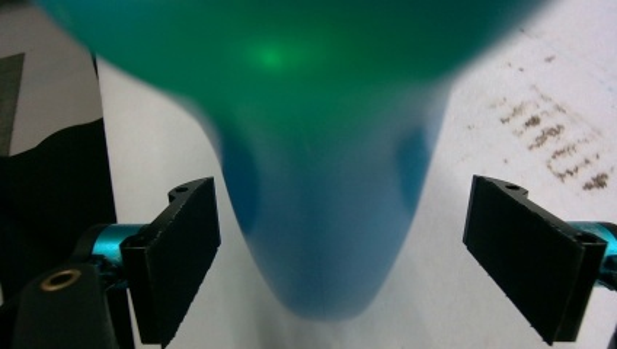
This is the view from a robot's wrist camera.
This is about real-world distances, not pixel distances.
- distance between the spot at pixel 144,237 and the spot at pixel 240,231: 96 millimeters
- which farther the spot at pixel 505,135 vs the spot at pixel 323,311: The spot at pixel 505,135
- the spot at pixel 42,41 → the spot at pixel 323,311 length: 1854 millimeters
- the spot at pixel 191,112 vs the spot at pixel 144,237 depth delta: 140 millimeters
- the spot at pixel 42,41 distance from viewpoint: 1403 millimeters
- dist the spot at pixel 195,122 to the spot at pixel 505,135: 188 millimeters
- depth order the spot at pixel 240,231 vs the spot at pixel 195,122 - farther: The spot at pixel 195,122
